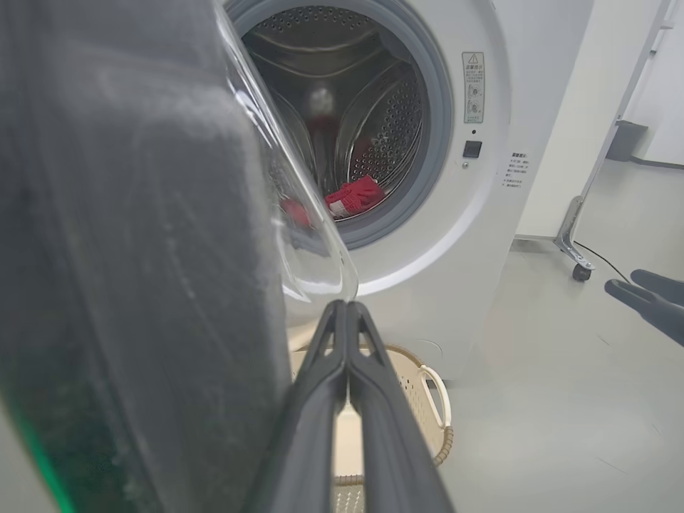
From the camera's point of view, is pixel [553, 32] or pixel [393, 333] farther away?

Pixel [393, 333]

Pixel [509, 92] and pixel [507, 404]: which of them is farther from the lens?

Pixel [507, 404]

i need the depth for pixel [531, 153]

0.44 m

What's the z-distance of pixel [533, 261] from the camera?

1.32 m

